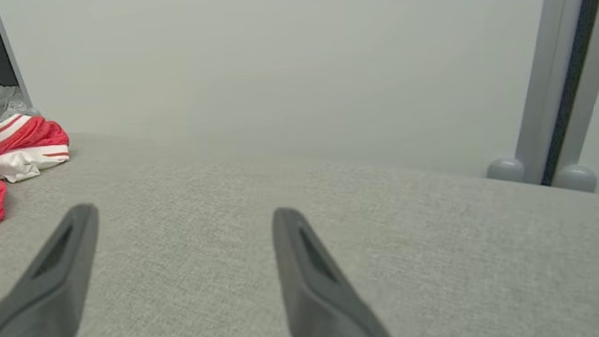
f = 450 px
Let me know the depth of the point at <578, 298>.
~234 mm.

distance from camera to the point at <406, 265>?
~256 mm.

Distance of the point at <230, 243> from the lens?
~275 mm.

